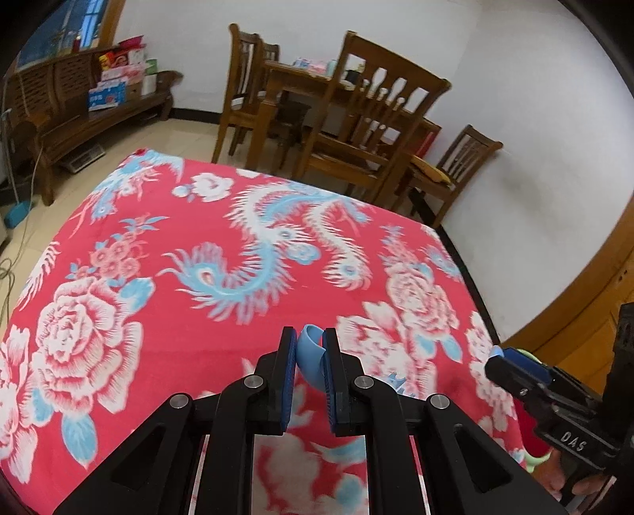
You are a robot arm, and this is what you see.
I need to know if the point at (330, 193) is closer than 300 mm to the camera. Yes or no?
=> No
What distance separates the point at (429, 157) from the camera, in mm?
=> 1803 mm
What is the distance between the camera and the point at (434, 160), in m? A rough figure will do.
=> 1.74 m
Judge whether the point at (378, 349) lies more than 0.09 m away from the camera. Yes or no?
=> Yes
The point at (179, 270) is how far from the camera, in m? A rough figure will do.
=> 0.19 m
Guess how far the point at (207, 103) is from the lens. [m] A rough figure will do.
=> 1.84 m
